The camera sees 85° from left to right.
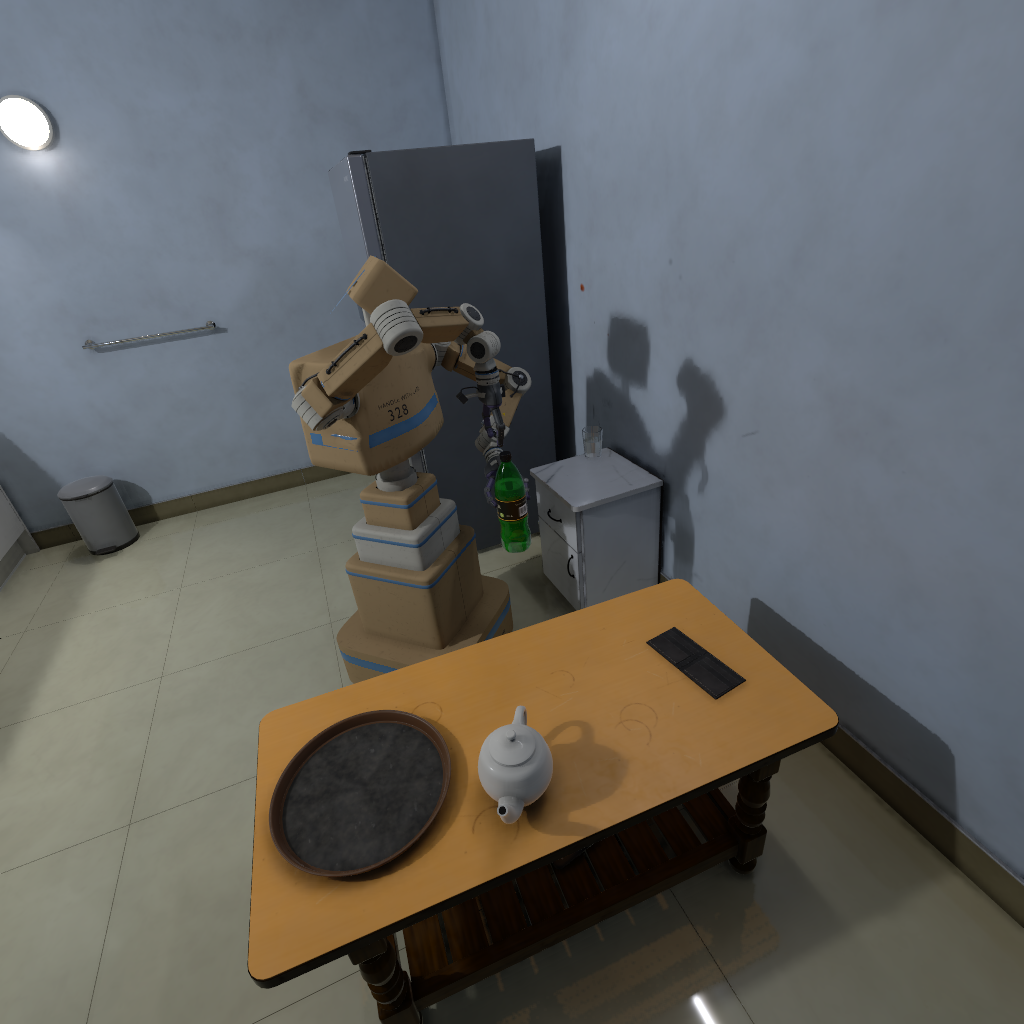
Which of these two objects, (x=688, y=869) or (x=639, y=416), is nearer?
(x=688, y=869)

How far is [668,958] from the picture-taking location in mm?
1199

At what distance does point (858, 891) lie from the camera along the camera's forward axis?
1272 mm

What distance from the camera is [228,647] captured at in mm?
2245

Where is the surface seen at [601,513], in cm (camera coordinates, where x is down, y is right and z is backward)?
(0.5, 31.3, -195.1)

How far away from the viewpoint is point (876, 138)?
40.94 inches

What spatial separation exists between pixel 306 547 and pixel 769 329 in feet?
7.696

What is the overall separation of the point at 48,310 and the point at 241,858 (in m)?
2.757

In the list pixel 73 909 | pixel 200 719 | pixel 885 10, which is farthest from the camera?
pixel 200 719

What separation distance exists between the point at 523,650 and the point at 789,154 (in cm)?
127.6

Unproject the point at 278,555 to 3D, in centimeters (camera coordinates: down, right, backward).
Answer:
(22.1, -118.7, -283.1)

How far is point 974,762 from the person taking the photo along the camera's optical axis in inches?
46.99

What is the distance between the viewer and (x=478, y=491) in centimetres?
249.6

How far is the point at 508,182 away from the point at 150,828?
92.86 inches

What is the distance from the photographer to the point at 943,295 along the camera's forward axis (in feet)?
3.301

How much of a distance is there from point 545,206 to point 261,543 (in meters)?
2.150

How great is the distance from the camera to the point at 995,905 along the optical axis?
122.2cm

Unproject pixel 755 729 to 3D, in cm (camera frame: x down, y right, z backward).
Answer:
(44.1, 49.3, -112.8)

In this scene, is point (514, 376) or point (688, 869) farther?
point (514, 376)

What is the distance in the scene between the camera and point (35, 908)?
1427 millimetres

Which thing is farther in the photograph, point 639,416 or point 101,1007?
point 639,416

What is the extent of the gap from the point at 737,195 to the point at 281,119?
8.134ft

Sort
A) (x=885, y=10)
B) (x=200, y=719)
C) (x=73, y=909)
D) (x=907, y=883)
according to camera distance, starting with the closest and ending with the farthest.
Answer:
(x=885, y=10) → (x=907, y=883) → (x=73, y=909) → (x=200, y=719)
